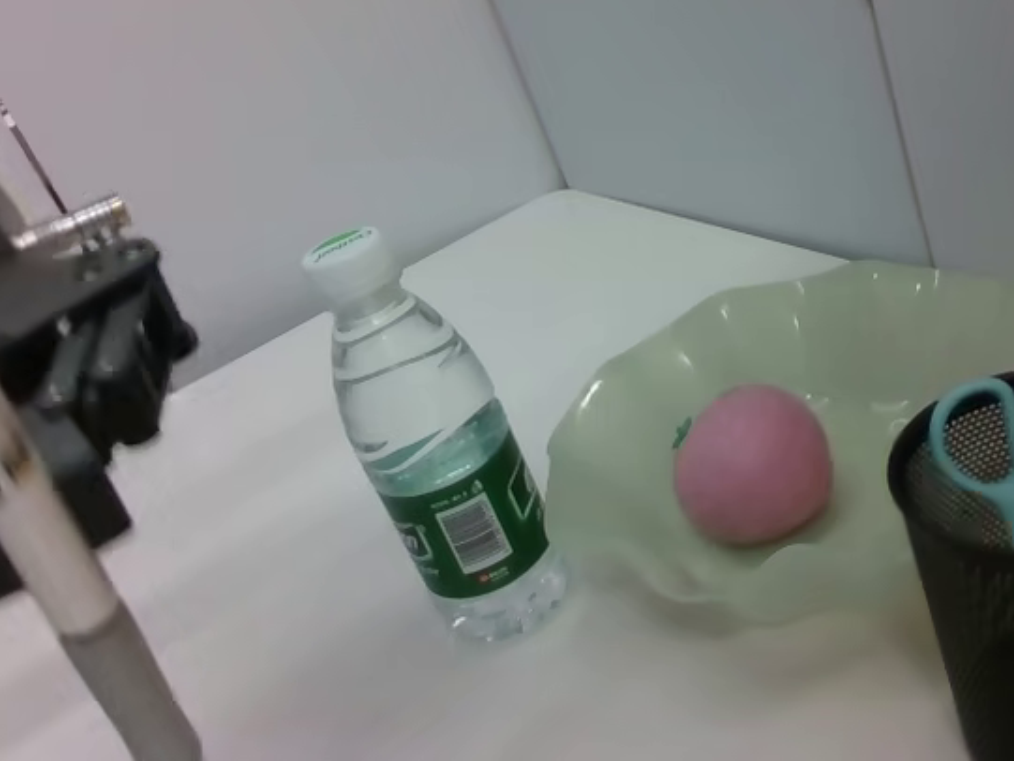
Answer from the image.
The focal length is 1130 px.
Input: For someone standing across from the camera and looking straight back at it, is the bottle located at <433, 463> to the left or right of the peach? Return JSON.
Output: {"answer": "right"}
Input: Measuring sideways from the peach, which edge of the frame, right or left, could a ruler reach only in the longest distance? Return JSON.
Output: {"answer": "left"}
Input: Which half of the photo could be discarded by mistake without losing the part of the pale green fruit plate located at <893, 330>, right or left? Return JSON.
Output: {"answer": "left"}
